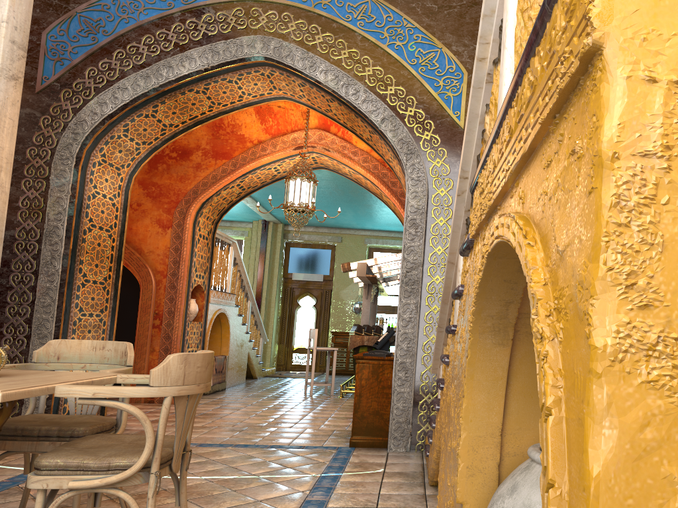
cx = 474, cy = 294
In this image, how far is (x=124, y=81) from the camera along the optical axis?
6.22 metres

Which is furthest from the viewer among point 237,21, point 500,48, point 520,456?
point 237,21

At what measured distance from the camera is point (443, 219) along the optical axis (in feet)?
21.7

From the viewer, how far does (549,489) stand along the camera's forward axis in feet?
2.68

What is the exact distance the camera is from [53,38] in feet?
20.5

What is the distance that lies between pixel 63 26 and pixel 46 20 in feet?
0.64

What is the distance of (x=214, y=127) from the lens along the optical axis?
9398 mm

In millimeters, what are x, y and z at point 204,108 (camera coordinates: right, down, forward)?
(-3452, -2354, 7123)

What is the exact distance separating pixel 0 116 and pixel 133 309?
644 cm

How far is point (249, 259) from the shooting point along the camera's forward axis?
16649 mm

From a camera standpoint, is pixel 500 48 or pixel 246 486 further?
pixel 246 486

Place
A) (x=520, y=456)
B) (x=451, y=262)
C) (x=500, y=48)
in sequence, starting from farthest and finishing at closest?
1. (x=451, y=262)
2. (x=500, y=48)
3. (x=520, y=456)

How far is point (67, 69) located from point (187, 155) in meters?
3.21

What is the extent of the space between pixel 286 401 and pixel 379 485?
5805 mm

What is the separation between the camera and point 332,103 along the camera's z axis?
22.8ft

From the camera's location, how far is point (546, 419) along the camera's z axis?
0.87m

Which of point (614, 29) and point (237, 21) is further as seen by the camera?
point (237, 21)

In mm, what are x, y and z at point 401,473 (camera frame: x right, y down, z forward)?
(-660, 1688, 5296)

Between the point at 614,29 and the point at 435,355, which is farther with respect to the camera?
the point at 435,355

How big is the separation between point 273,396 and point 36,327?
5145 millimetres

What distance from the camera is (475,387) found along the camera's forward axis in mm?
2156

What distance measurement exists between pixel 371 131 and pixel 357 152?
9.59 feet

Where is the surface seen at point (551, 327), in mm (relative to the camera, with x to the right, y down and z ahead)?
(128, 54, 937)
